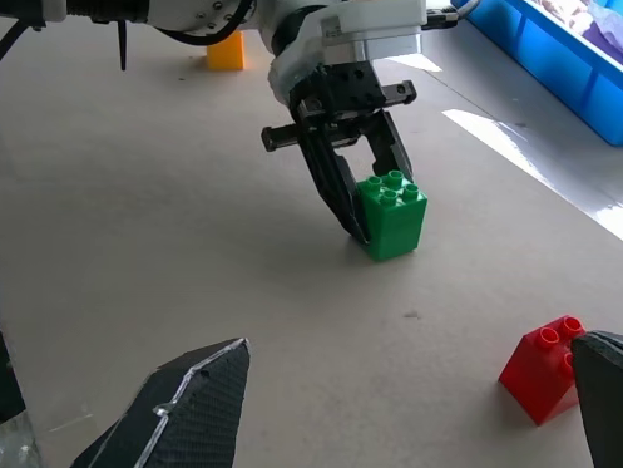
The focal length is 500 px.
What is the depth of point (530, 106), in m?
0.453
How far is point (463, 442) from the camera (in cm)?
22.0
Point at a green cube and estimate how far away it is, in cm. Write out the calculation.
Location: (395, 203)
Edges: (390, 172), (399, 255)
Apparent span = √((399 - 390)² + (255 - 172)²) = 83 px
Physical span ≈ 4.7 cm
Depth = focal length · physical span / apparent span = 500 · 4.7 / 83 = 28.3 cm
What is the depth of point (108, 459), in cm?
6.1
